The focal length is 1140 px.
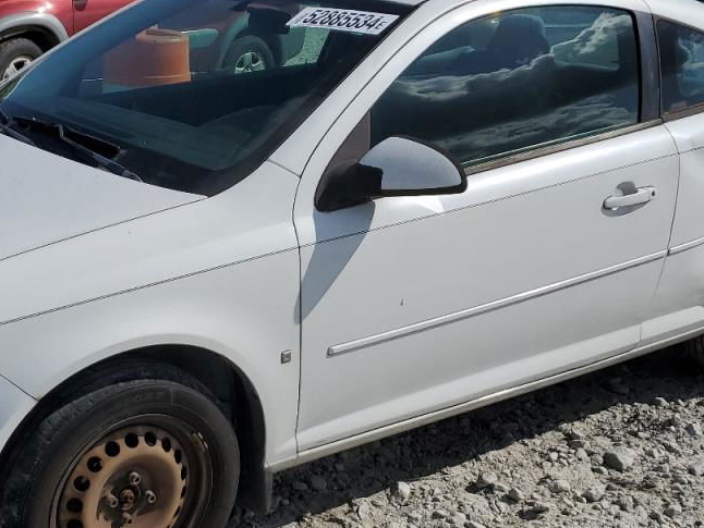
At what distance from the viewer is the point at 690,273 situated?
420 centimetres

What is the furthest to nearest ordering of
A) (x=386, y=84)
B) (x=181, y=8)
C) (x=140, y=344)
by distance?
(x=181, y=8) > (x=386, y=84) > (x=140, y=344)

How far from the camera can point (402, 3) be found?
11.6 ft

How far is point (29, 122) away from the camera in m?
3.54

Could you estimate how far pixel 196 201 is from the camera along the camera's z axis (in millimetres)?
2969

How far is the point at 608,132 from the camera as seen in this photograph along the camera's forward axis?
3871 mm

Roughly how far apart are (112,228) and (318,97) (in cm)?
76

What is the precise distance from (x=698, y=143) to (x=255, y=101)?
165 cm

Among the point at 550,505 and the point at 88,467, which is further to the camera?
the point at 550,505

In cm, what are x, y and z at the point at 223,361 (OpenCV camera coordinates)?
(-34, 26, 301)

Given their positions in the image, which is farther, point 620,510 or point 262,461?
point 620,510

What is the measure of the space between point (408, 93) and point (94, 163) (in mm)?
929

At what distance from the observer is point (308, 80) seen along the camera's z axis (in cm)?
333

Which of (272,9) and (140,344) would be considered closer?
(140,344)

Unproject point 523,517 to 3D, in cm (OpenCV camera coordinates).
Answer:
(56, 83, 376)

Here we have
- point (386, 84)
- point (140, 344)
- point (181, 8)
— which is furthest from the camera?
point (181, 8)

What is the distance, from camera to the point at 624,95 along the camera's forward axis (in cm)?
397

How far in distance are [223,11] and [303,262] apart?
1220mm

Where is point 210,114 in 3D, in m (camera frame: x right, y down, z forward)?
(-0.42, -0.44, 3.37)

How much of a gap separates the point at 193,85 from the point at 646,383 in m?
2.37

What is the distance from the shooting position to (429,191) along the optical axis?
3110 millimetres

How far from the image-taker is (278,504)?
367 centimetres

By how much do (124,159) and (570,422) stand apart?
2.15 m
